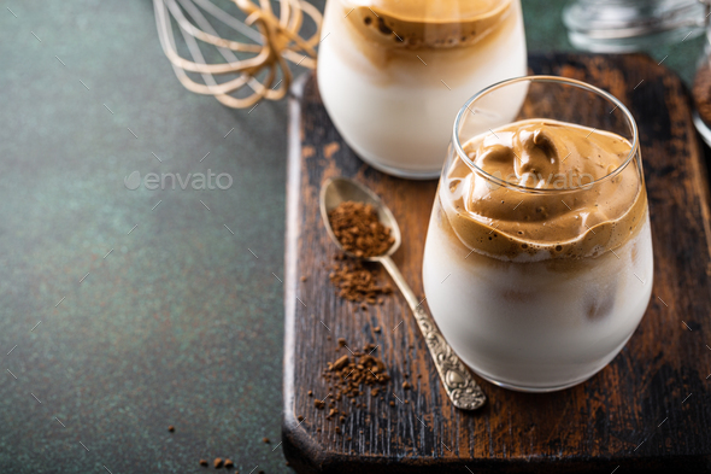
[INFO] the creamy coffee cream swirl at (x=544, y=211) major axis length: 7 centimeters.
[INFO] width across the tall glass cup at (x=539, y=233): 8 centimeters.
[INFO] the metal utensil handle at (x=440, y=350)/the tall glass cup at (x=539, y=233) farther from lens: The metal utensil handle.
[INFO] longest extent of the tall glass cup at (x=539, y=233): 11 centimeters.
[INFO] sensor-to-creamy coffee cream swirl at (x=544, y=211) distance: 36 centimeters.
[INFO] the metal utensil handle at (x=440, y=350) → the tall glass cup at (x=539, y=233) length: 10 centimeters.
